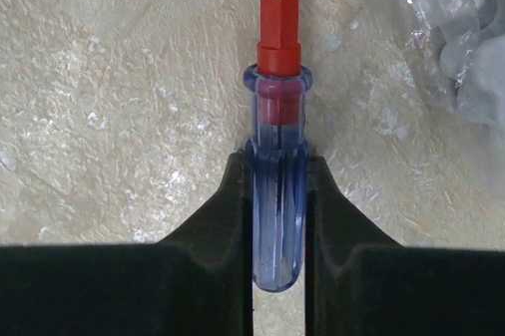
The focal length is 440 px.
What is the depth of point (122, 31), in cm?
13.3
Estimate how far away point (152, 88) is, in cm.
14.1
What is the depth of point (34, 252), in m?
0.034
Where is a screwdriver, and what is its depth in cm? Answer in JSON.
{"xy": [276, 79], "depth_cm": 12.3}
